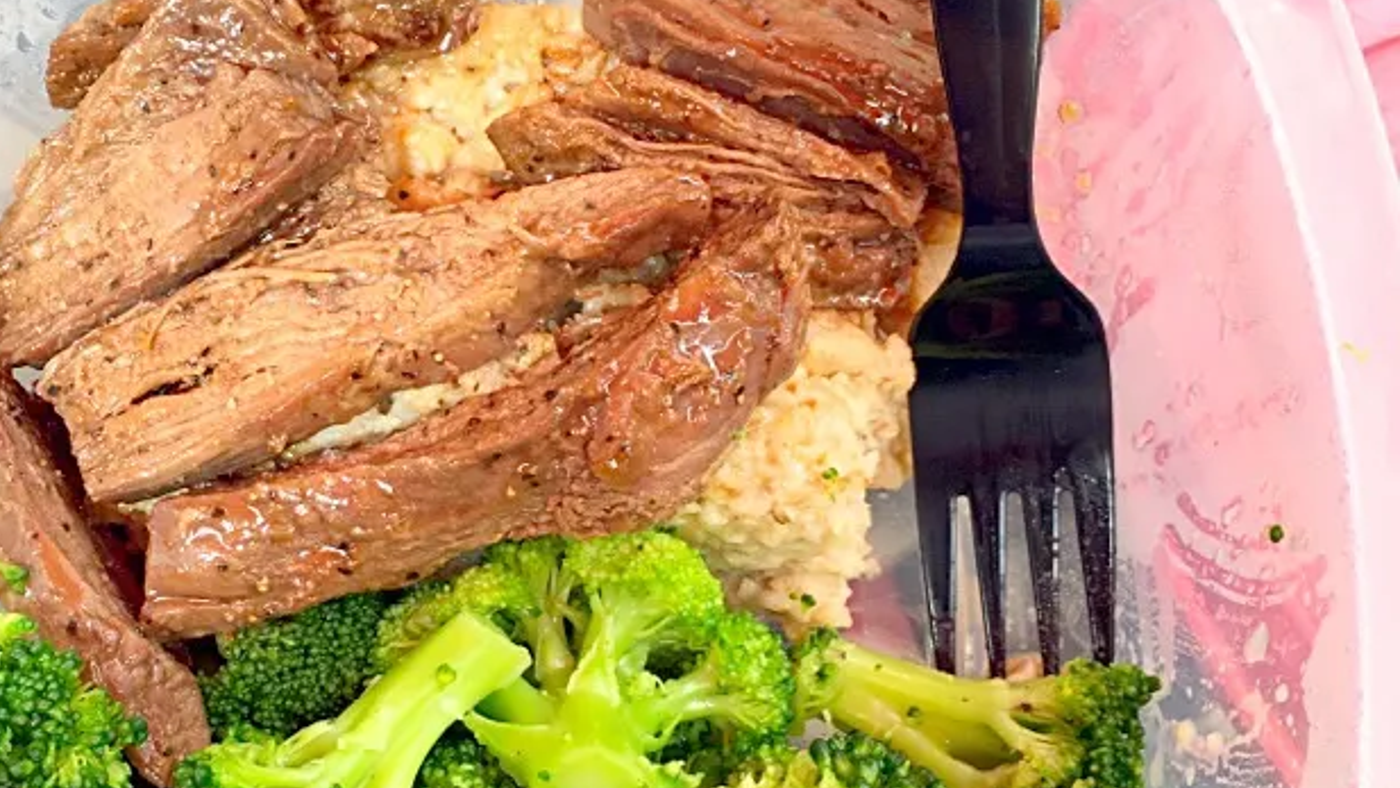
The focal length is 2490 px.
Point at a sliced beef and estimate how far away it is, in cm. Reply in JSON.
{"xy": [346, 323], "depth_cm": 27.4}
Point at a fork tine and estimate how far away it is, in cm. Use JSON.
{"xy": [990, 568], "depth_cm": 28.1}
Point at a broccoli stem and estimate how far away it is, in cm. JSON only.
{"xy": [398, 730], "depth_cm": 26.4}
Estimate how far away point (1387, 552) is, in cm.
25.6
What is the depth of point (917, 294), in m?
0.290
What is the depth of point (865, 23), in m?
0.285
